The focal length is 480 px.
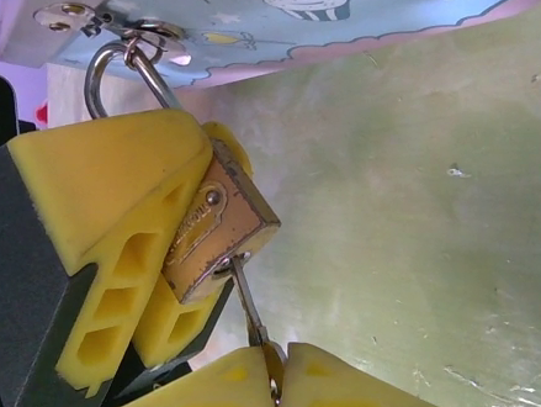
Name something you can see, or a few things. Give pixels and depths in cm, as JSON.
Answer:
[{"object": "padlock", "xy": [218, 223], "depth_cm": 10.4}]

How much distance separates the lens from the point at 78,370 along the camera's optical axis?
0.104m

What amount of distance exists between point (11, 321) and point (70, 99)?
432mm

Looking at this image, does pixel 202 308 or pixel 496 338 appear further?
pixel 202 308

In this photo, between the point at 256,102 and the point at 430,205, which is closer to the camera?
the point at 430,205

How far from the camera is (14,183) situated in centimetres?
9.9

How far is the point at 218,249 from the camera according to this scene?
10.3 cm

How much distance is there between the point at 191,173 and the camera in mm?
101

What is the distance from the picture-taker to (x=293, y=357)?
0.086 meters

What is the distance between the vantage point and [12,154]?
0.326 ft

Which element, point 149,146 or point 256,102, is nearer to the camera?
point 149,146

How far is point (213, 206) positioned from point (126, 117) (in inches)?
1.07

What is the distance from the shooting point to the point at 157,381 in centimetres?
14.0

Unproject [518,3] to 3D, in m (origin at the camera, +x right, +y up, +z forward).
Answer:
(0.049, 0.040, 0.094)

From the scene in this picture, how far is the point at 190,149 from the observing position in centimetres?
10.1

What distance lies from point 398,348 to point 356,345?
0.053ft

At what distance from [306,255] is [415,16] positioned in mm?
87

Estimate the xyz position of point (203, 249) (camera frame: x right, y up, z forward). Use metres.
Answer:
(-0.015, -0.010, 0.105)
